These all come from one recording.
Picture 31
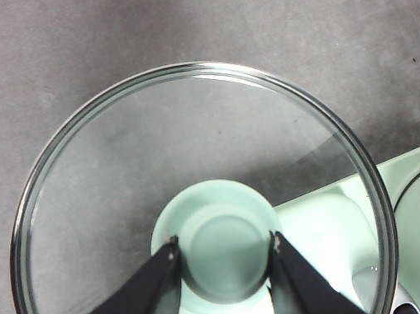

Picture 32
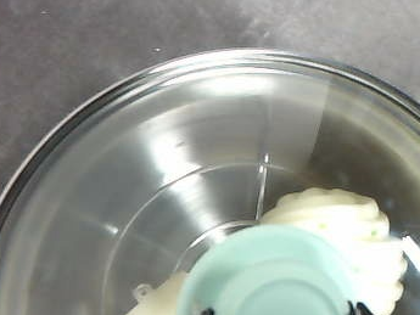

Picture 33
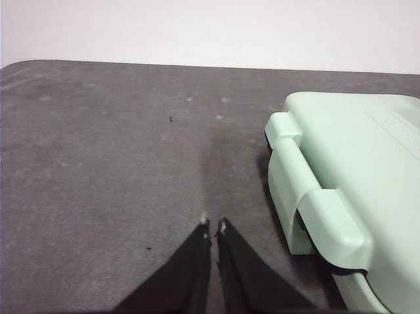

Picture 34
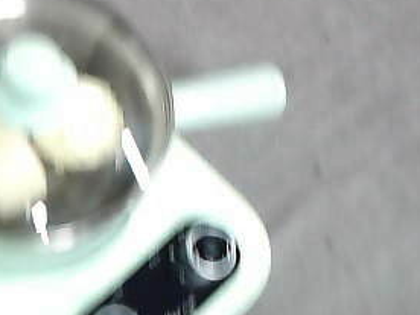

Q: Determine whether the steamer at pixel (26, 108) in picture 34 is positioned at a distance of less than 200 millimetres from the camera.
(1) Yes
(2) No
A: (2) No
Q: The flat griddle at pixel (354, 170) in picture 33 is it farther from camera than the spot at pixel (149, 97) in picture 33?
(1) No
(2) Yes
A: (1) No
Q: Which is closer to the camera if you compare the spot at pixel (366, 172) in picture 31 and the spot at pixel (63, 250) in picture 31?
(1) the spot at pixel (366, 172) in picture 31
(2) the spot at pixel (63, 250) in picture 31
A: (1) the spot at pixel (366, 172) in picture 31
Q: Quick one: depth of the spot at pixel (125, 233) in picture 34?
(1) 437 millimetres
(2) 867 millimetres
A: (1) 437 millimetres
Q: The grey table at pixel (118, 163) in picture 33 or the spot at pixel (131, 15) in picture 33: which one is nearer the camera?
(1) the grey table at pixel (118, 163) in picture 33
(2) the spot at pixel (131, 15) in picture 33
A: (1) the grey table at pixel (118, 163) in picture 33
